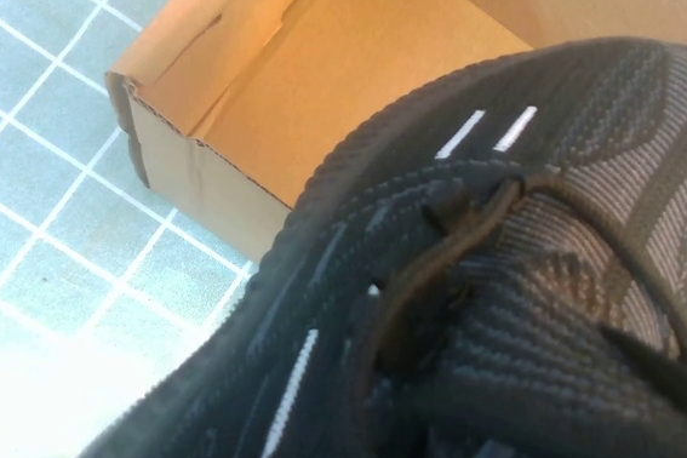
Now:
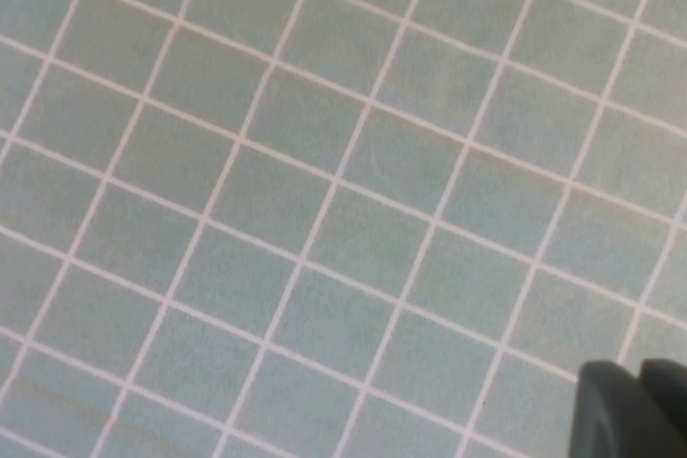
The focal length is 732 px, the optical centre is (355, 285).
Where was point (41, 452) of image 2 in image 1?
out of view
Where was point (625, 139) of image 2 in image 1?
out of view
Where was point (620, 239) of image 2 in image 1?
out of view
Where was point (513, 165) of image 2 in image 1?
out of view
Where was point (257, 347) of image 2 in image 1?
out of view
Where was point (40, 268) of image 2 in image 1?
out of view
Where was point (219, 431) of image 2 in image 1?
out of view
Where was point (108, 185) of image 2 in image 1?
out of view
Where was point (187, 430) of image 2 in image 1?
out of view
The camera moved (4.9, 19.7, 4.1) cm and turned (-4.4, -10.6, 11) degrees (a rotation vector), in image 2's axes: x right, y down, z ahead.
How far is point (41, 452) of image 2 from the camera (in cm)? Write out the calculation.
In image 1: out of view, so can't triangulate
Depth ≈ 32.3 cm
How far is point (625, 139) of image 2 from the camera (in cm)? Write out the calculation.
In image 1: out of view, so can't triangulate
Depth ≈ 33.5 cm
